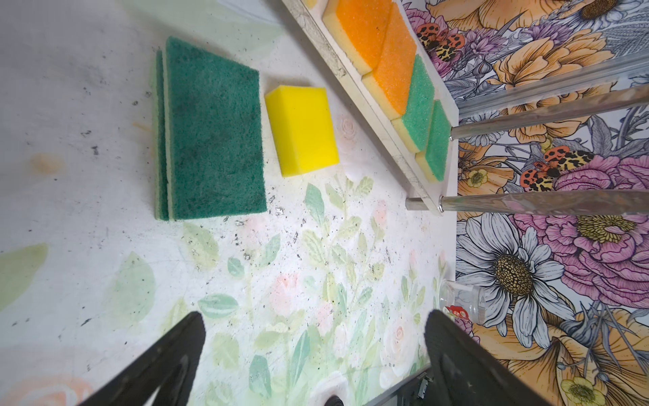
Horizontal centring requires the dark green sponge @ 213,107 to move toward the right.
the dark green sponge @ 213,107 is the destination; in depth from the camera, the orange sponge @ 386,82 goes closer
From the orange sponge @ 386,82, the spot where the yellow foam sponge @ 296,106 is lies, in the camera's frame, 0.101m left, 0.034m down and 0.022m back.
